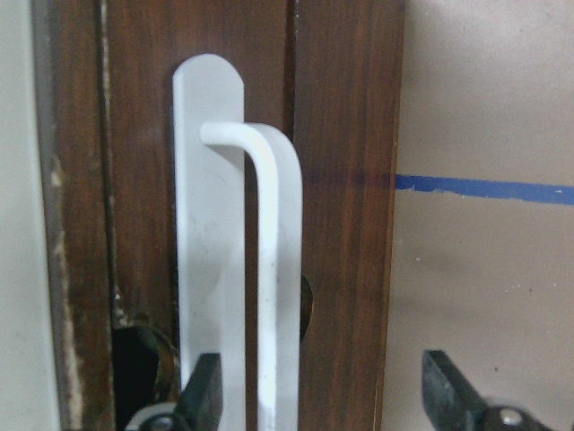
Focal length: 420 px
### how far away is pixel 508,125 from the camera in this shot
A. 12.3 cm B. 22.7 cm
B. 22.7 cm

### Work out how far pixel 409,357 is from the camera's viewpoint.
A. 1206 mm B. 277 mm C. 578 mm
B. 277 mm

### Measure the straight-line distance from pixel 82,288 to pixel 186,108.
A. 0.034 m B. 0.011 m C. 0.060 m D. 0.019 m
C. 0.060 m

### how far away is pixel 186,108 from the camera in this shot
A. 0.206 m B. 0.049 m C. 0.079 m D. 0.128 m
D. 0.128 m

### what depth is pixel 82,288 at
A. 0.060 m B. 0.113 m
B. 0.113 m

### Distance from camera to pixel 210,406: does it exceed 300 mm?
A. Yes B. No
B. No

